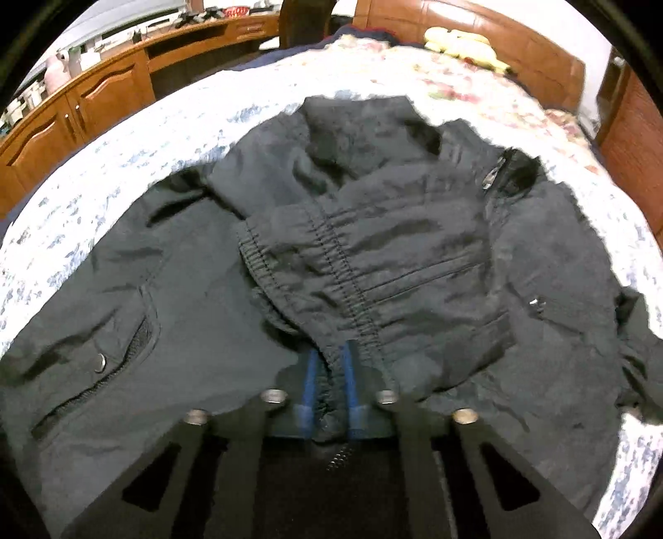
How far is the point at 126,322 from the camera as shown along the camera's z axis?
0.456 feet

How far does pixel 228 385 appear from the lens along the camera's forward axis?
12.4 centimetres

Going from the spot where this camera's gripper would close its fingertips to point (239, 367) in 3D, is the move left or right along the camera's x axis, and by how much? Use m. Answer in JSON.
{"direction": "left", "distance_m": 0.049}

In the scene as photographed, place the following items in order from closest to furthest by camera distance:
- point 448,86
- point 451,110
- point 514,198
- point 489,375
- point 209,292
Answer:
point 489,375
point 209,292
point 514,198
point 451,110
point 448,86

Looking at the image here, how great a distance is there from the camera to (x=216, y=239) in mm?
178

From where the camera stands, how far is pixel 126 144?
0.940 ft

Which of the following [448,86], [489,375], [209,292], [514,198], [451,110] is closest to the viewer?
[489,375]

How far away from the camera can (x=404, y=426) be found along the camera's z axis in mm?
64

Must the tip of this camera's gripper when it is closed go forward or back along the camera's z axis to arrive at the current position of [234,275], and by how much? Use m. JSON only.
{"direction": "forward", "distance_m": 0.033}

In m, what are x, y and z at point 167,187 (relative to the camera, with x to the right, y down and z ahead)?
(-0.147, -0.087, 0.194)

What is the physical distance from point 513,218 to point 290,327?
206 millimetres

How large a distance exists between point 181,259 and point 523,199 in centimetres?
31.0

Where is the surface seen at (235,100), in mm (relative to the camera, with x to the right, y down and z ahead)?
(-153, -304, 336)

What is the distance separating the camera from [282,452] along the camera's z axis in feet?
0.203

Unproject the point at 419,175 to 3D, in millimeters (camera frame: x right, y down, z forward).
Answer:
(65, -74, 162)

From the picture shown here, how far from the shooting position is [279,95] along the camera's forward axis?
0.336m

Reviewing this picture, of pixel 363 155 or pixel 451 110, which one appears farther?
pixel 451 110

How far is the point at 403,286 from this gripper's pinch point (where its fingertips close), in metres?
0.053

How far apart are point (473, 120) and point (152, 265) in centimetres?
52.7

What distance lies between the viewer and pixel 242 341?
0.139 metres

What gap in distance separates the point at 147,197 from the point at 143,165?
0.331ft

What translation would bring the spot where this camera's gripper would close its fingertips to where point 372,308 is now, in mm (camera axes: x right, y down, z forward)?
(22, -22, 1)

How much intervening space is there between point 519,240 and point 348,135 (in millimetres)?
177

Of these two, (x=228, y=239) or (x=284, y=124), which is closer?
(x=228, y=239)

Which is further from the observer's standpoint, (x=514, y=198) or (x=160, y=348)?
(x=514, y=198)

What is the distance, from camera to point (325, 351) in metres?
0.119

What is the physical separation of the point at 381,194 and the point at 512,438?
17.0cm
